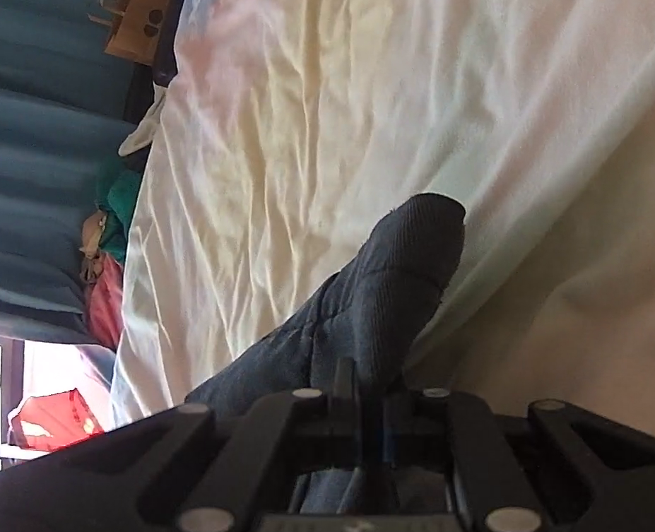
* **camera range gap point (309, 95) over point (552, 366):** 220 millimetres
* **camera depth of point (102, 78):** 1628 millimetres
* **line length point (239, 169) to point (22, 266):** 1343 millimetres
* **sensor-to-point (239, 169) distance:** 476 millimetres
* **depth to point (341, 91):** 335 millimetres
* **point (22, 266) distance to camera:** 1476 millimetres
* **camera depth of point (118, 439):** 79 millimetres
